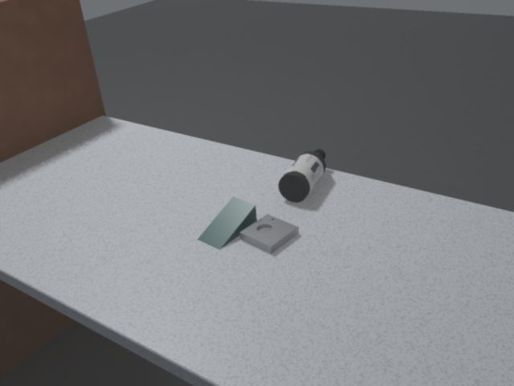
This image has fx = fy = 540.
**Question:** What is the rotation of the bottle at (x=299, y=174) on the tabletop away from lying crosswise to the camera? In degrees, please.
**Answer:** approximately 65°

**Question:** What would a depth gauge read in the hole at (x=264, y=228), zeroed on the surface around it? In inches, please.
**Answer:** approximately 0.2 in

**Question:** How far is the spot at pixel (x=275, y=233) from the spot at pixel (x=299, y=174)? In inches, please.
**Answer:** approximately 6.2 in

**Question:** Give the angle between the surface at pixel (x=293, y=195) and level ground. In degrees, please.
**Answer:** approximately 90°

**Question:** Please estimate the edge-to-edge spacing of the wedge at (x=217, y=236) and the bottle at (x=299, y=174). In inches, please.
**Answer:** approximately 3.7 in

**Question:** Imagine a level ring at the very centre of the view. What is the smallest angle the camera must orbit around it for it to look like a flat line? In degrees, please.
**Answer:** approximately 30°

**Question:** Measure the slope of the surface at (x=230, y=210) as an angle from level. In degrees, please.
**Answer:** approximately 21°

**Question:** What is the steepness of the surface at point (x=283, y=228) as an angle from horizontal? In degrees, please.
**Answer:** approximately 0°

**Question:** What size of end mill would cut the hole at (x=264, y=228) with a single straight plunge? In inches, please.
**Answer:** approximately 1.2 in

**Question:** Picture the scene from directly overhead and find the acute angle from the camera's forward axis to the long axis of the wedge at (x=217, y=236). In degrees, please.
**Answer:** approximately 42°

